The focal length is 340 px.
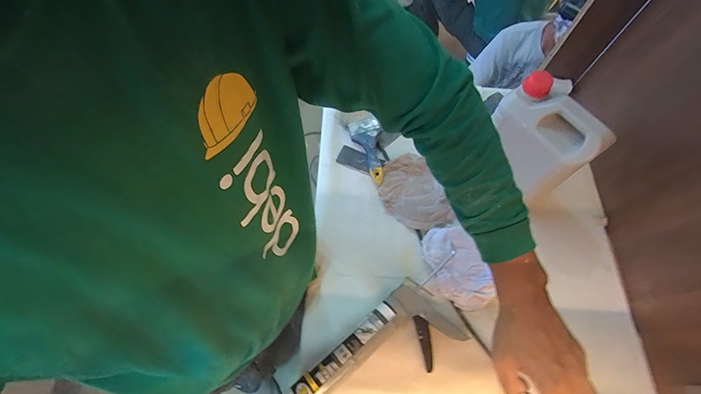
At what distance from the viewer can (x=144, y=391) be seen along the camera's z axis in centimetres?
38.5

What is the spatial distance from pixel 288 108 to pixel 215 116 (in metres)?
0.077

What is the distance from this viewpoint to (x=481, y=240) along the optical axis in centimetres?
38.8

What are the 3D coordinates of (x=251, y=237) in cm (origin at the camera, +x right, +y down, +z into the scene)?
(-10.1, 4.1, 34.6)

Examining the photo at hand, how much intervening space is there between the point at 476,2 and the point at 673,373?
1.221 meters

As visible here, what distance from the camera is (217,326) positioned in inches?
14.20

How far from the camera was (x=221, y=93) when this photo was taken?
0.239m

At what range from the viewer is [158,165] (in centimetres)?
22.3

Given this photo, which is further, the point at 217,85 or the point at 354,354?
the point at 354,354

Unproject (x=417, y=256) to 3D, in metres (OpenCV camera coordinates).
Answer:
(0.129, 0.114, 0.653)

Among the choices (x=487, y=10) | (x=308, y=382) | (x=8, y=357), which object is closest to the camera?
(x=8, y=357)

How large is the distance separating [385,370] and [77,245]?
51.0 cm

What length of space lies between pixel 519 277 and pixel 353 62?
0.292 m

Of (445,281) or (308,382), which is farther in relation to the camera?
(445,281)

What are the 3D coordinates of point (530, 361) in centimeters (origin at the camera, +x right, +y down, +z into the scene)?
(19.1, 17.4, 36.0)

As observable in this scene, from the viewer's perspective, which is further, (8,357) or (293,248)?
(293,248)

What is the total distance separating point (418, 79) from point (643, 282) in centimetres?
62.2

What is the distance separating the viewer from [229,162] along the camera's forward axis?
0.892 feet

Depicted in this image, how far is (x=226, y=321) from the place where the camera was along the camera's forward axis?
36.9cm

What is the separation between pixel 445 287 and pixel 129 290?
1.692 feet

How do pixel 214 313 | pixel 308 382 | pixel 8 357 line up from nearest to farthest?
pixel 8 357, pixel 214 313, pixel 308 382

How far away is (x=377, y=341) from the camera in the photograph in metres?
0.560

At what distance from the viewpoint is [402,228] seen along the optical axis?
681 mm
